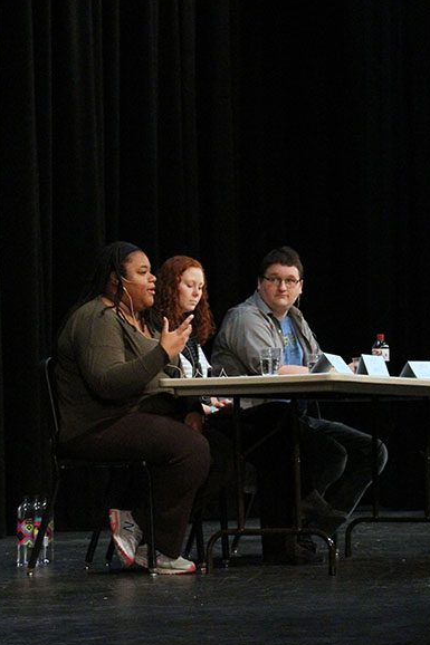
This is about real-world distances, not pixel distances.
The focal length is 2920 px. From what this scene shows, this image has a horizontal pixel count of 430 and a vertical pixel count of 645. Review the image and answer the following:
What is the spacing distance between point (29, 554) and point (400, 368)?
551 cm

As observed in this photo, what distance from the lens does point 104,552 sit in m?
9.21

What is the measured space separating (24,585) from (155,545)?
0.66 meters

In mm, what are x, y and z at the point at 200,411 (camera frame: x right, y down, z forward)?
(-43, 260, 8545)

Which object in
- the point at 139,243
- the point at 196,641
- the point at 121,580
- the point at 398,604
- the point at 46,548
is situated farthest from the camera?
the point at 139,243

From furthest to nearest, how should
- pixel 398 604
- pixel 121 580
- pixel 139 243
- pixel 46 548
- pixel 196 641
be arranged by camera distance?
pixel 139 243, pixel 46 548, pixel 121 580, pixel 398 604, pixel 196 641

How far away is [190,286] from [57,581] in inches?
62.1

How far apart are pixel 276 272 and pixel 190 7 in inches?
141

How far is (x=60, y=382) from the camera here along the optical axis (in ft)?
25.7

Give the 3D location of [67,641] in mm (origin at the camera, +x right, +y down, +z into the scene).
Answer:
(-251, 543, 4965)

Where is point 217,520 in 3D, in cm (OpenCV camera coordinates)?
(1, 84, 1241)

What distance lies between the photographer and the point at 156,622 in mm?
5503

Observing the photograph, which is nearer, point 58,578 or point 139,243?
point 58,578

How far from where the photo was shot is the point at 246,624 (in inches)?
210

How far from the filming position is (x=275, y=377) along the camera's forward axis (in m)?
7.39

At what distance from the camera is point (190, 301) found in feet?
28.4

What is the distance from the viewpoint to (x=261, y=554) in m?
8.92

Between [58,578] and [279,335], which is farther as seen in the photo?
[279,335]

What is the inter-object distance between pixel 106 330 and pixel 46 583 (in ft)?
2.71

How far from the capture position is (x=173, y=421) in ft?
25.7

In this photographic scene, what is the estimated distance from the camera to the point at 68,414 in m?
7.78

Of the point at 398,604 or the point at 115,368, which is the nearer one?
the point at 398,604

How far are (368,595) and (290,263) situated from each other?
2.96 meters
